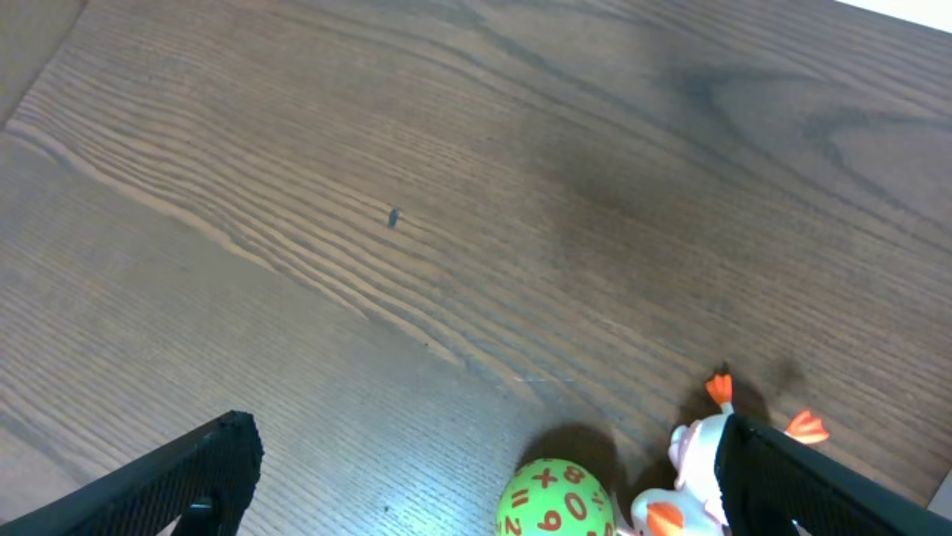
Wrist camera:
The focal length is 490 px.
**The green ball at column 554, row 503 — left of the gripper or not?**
no

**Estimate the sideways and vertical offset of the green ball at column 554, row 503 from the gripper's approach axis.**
Move the gripper 3.9 cm right and 14.8 cm down.

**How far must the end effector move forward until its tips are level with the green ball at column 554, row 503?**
Around 10.1 cm forward.

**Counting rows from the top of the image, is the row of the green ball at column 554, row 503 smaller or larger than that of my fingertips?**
The row number is larger for the green ball at column 554, row 503.

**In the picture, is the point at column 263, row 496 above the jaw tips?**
No.

